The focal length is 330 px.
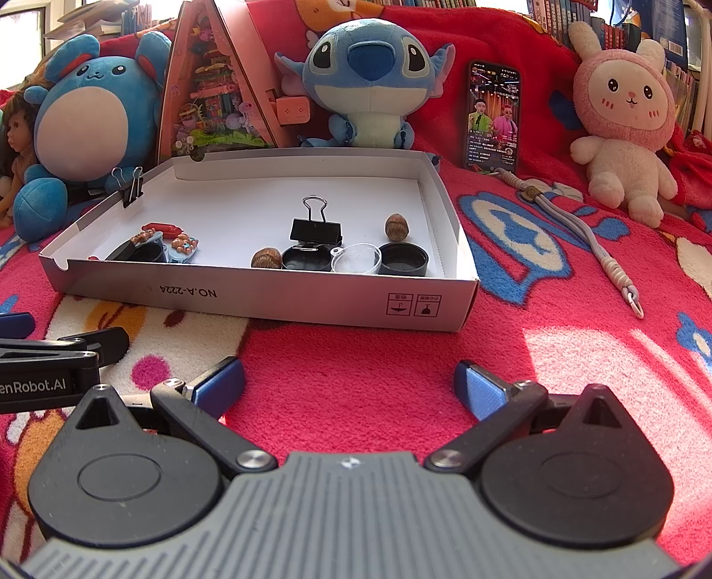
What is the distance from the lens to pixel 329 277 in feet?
0.505

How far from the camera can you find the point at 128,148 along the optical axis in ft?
1.050

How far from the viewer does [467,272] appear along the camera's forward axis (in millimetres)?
166

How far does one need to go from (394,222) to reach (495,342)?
112mm

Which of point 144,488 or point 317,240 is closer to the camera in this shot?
point 144,488

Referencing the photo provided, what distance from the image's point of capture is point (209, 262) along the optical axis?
0.218m

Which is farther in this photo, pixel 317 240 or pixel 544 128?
pixel 544 128

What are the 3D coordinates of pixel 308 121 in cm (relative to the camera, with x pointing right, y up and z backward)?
(-5.0, 19.0, -35.5)

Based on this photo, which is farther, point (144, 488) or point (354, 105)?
point (354, 105)

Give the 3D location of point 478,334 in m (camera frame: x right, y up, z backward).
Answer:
(0.070, -0.028, -0.172)

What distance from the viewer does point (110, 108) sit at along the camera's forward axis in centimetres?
27.7

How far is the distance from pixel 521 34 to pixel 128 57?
0.542 m

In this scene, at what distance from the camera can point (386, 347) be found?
0.164m

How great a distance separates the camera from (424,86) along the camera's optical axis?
311 millimetres

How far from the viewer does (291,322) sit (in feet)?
0.579

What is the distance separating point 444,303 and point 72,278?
241 mm

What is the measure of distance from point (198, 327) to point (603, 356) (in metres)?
0.234

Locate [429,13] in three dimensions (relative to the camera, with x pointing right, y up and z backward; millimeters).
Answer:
(109, 381, -343)

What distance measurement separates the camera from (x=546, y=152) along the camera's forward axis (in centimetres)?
38.9

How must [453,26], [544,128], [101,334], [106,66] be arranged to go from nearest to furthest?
1. [101,334]
2. [106,66]
3. [453,26]
4. [544,128]

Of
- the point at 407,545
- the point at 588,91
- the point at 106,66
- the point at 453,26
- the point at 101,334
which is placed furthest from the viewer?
the point at 453,26

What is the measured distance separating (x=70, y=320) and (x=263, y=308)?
0.147 meters

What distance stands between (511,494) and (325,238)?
0.196 meters
